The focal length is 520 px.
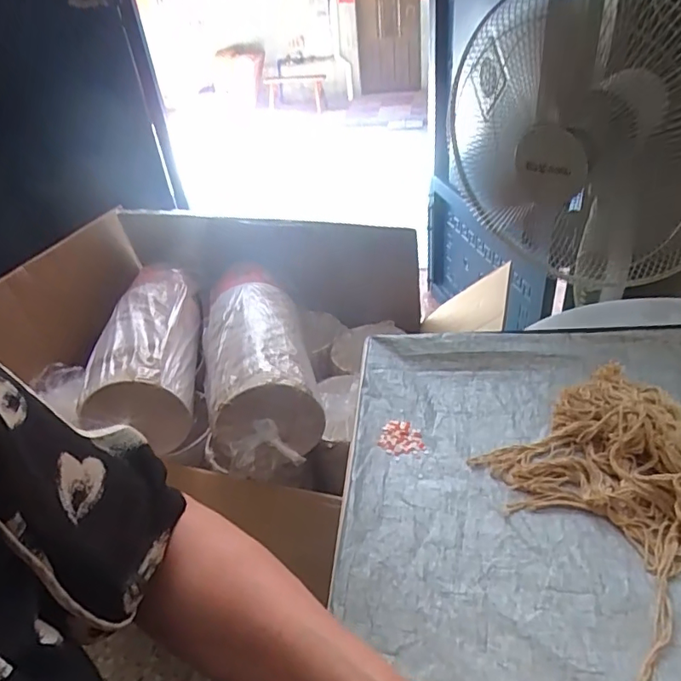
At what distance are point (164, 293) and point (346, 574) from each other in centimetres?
63.3

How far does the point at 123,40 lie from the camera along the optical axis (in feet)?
4.82

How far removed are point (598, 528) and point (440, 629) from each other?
0.18 m

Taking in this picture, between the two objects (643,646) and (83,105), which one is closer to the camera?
(643,646)

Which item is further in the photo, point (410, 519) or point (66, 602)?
point (410, 519)

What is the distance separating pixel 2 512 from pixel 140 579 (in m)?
0.09

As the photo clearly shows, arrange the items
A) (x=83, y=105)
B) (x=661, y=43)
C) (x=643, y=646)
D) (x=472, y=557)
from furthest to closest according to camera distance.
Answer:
(x=83, y=105)
(x=661, y=43)
(x=472, y=557)
(x=643, y=646)

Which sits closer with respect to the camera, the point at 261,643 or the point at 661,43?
the point at 261,643

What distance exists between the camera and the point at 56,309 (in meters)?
1.07

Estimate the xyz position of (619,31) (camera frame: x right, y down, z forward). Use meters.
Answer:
(0.567, -0.627, 1.064)

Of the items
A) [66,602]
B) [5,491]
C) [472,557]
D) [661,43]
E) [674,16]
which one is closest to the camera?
[5,491]

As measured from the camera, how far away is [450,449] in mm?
576

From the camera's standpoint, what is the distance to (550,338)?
0.69 metres

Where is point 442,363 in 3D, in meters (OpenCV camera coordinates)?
(0.131, 0.029, 0.674)

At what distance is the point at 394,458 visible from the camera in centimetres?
57.4

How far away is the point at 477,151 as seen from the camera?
122.9 cm

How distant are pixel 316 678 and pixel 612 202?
92.8 cm

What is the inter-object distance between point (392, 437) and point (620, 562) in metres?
0.24

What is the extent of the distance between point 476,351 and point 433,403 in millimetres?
99

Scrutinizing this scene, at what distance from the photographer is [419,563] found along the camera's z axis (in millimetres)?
477

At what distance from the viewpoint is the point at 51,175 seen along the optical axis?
5.965 ft

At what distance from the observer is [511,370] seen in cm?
65.8

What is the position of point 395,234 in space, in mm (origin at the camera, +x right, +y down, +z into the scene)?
(103, -199, 981)
